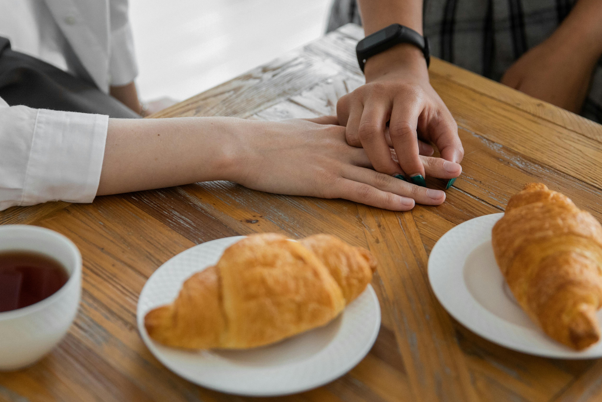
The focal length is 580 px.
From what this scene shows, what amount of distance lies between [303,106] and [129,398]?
20.6 inches

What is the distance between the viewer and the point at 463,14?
1182mm

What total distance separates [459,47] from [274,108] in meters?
0.55

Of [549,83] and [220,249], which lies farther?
[549,83]

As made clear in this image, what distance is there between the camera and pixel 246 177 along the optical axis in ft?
2.25

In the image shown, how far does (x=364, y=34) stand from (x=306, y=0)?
6.79 ft

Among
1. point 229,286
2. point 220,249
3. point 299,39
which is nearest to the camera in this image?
point 229,286

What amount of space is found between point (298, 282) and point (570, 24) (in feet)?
2.91

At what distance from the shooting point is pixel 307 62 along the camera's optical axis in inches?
37.7

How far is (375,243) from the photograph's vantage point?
24.3 inches

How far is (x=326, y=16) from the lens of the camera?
9.52 feet

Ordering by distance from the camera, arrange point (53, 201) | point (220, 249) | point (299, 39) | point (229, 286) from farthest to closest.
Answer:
point (299, 39) → point (53, 201) → point (220, 249) → point (229, 286)

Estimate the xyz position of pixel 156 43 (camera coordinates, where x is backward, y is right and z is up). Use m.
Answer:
(-2.58, -0.65, 0.71)

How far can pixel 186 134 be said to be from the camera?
69 centimetres

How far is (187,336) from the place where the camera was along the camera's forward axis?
17.1 inches

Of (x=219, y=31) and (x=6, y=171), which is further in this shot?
(x=219, y=31)

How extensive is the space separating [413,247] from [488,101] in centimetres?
36

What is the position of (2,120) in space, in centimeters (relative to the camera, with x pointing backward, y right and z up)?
(-62, -32, 9)

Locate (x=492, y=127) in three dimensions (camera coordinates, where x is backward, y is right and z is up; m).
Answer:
(-0.82, 0.27, 0.10)

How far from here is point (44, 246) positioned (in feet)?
1.50

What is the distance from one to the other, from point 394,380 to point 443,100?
0.52 meters

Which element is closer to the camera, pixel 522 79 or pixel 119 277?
pixel 119 277

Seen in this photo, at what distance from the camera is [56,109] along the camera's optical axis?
891 millimetres
